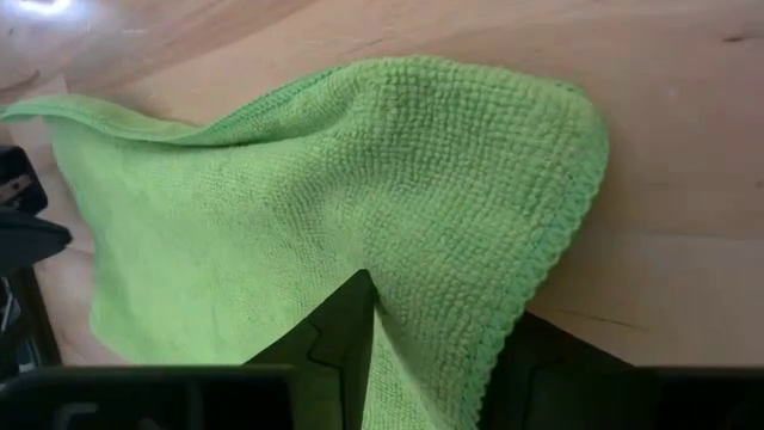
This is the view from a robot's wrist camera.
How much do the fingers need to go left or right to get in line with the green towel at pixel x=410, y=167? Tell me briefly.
It's 0.3 cm to the left.
